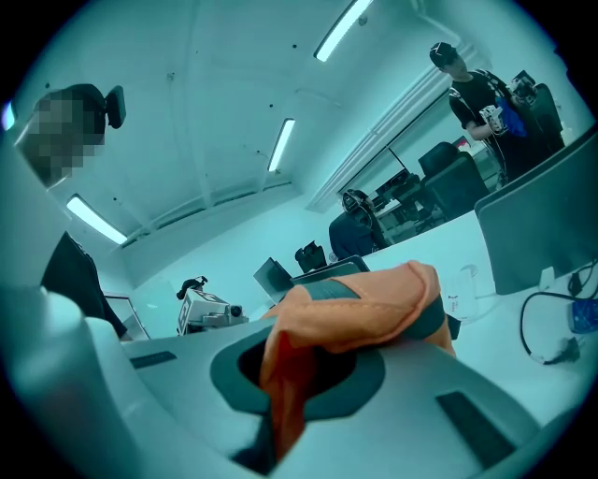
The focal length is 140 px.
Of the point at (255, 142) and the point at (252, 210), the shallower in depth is the point at (255, 142).
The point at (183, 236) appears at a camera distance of 2.6 m.
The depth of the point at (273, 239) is 3.2 m.
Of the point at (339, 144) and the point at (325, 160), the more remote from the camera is the point at (325, 160).
